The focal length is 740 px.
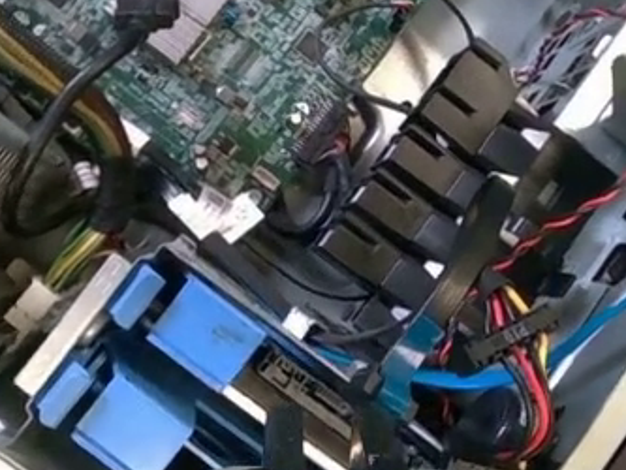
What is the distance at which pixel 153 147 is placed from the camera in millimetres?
286

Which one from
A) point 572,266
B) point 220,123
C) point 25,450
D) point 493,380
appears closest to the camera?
point 25,450

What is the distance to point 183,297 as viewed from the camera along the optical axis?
20.1cm

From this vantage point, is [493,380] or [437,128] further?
[437,128]

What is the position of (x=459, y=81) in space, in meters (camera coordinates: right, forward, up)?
(0.055, 0.279, 0.057)

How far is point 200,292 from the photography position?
20.2 centimetres

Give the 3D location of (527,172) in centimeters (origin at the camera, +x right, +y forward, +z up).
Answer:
(7.8, 27.5, 2.3)

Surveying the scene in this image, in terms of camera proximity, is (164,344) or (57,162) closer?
(164,344)

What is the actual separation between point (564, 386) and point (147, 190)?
0.17 meters

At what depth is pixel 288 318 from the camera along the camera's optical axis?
0.863 feet

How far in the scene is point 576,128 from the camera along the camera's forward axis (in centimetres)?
28.1

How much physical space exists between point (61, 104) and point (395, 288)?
0.14 metres

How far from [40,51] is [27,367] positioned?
11.6 cm

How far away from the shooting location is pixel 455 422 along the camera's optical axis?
0.26 m

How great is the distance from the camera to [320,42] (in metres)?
0.35

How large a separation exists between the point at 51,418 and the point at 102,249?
3.80 inches

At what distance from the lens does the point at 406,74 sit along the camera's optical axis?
36.5 centimetres
